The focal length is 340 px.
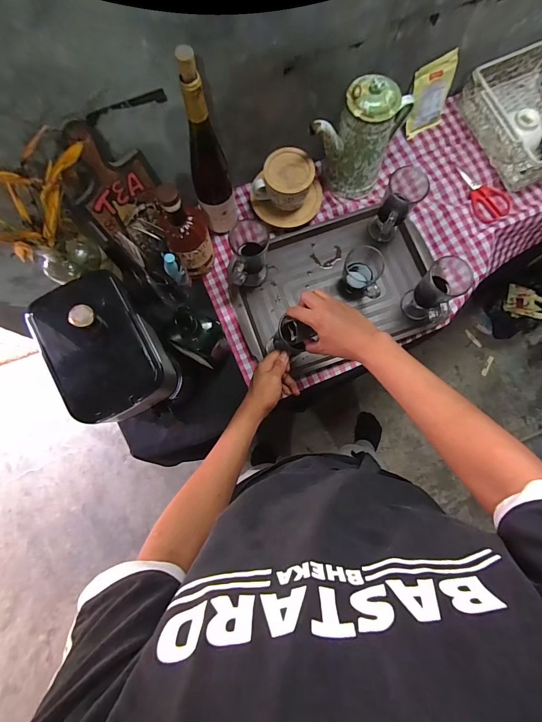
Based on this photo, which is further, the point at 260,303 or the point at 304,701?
the point at 260,303

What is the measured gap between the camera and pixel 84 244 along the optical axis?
59.4 centimetres

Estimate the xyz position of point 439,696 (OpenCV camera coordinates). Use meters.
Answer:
(0.081, 0.162, 0.161)

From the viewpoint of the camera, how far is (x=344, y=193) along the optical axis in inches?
29.25

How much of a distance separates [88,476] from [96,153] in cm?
114.3

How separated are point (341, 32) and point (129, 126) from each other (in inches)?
14.48

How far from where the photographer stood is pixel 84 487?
125.1cm

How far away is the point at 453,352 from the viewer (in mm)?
1379

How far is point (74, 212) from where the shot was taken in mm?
625

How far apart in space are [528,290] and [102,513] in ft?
5.79

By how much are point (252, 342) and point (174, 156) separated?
0.38m

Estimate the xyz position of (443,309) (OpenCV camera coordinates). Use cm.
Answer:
(31.2, -9.4, 60.8)

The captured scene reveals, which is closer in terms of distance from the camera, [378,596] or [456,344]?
[378,596]

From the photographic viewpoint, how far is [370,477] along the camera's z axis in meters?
0.38

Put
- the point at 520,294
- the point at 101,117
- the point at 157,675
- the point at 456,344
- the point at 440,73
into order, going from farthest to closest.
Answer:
the point at 456,344
the point at 520,294
the point at 440,73
the point at 101,117
the point at 157,675

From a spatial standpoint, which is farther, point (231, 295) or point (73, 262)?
point (231, 295)

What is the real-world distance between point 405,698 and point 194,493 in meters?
0.31

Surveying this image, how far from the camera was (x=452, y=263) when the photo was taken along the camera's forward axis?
0.69 meters

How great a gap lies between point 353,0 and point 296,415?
1.13 meters

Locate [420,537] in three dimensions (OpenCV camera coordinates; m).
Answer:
(0.129, 0.152, 0.288)

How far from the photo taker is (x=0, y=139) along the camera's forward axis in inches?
18.68

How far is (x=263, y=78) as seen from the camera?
0.55 metres

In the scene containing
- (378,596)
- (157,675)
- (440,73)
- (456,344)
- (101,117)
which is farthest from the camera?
(456,344)
